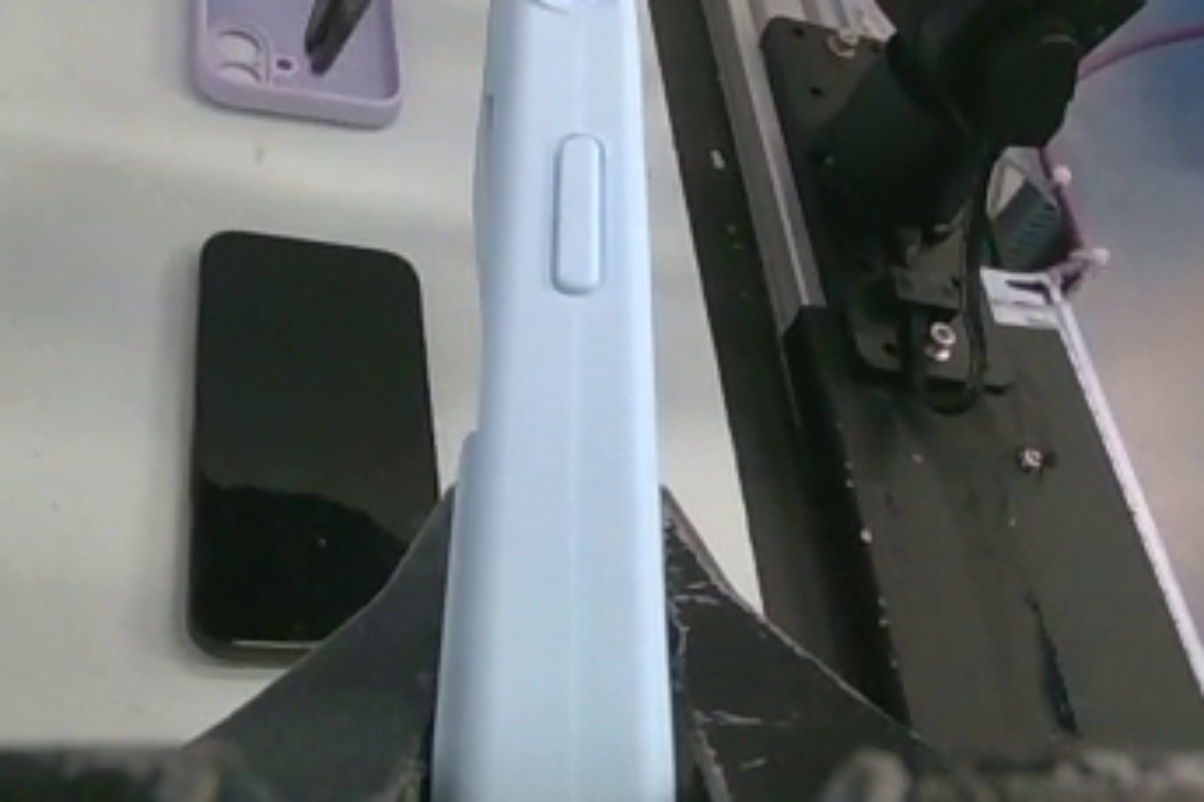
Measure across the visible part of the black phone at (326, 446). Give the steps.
True size ≈ 7.0 cm
Edge pixels: (194, 443), (432, 449)
Apparent size = √((432 − 194)² + (449 − 443)²) = 238 px
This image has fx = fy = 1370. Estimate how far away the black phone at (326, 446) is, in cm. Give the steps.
Depth = focal length × true size / apparent size = 1370 × 7.0 / 238 = 40.3 cm
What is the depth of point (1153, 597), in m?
0.482
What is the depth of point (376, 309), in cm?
44.4
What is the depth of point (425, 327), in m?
0.452
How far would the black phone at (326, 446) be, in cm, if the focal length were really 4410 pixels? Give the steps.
Depth = focal length × true size / apparent size = 4410 × 7.0 / 238 = 129.7 cm
